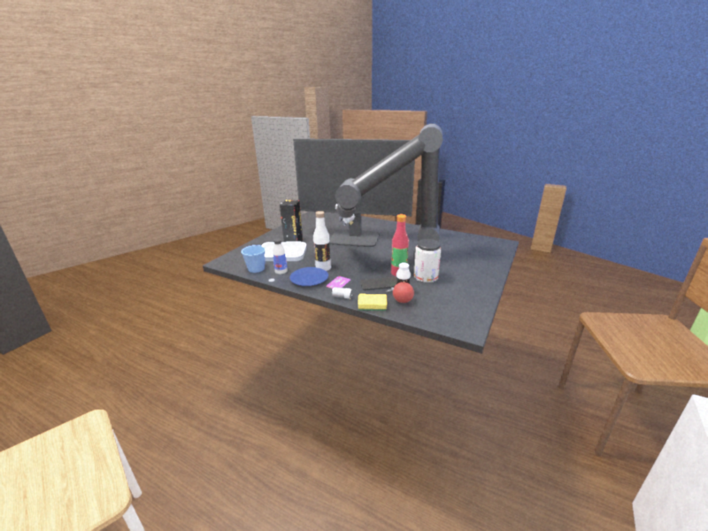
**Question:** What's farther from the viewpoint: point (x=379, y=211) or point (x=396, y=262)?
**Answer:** point (x=379, y=211)

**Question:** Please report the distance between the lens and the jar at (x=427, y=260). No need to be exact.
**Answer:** about 130 cm

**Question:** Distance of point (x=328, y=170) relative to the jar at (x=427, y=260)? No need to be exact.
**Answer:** about 62 cm

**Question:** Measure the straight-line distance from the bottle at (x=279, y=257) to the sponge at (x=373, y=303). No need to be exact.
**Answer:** about 44 cm

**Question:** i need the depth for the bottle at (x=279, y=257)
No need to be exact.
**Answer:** about 140 cm

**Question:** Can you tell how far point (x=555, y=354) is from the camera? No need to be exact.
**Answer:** about 214 cm

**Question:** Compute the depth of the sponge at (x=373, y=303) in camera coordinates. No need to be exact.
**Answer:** about 118 cm

